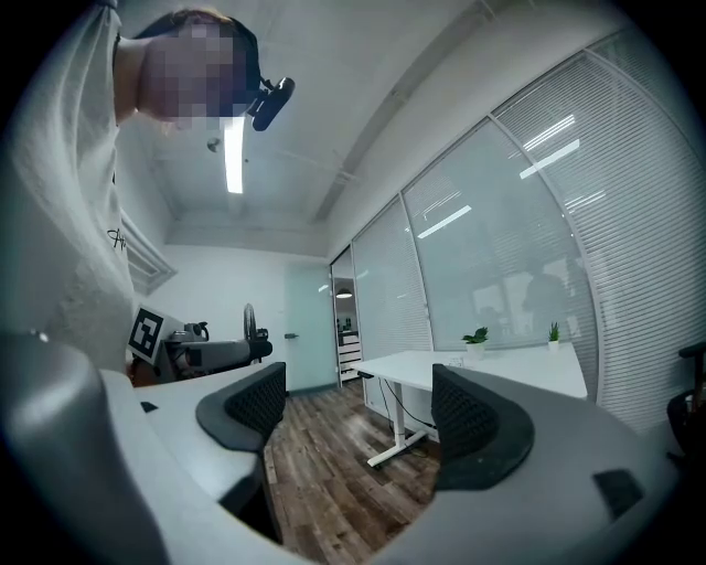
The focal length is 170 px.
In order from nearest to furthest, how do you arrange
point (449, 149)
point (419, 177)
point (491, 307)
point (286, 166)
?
point (491, 307)
point (449, 149)
point (419, 177)
point (286, 166)

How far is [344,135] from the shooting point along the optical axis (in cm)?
170.3

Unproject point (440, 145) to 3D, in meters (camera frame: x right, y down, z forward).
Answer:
(0.721, -1.205, 1.091)

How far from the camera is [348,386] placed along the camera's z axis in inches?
104.30

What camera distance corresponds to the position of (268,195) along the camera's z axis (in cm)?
253.8

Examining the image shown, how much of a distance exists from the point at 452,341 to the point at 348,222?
2.151m

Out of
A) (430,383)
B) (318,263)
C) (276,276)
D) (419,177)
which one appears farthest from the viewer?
(318,263)

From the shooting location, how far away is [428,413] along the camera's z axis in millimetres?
1154

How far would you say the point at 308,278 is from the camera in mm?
2853

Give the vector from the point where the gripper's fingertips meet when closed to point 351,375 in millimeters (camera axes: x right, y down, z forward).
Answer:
(-85, 1580, 2716)

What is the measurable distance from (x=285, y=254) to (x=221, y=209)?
1.530m

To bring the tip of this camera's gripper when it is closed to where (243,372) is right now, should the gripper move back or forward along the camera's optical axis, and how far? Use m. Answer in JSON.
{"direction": "back", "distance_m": 0.041}

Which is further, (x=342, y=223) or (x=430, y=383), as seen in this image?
(x=342, y=223)

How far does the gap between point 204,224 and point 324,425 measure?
3.508 metres

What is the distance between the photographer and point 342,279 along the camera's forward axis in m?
3.091

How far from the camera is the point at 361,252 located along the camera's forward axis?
85.66 inches

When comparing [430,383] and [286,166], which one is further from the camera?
[286,166]

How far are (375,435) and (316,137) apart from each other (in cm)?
338.1

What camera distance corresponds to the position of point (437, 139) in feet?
3.639

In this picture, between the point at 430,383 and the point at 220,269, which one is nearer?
the point at 430,383

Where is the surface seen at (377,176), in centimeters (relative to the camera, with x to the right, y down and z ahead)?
(26.8, -137.7, 186.8)

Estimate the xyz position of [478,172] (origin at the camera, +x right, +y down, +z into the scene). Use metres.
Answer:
(0.839, -0.780, 0.870)

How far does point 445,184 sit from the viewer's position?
43.98 inches

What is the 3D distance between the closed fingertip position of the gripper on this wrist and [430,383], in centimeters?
64.0

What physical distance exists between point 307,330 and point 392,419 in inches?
69.88

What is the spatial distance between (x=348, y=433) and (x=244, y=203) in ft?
12.234

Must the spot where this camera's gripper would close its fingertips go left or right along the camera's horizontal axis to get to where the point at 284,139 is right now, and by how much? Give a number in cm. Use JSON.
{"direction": "left", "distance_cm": 92.0}
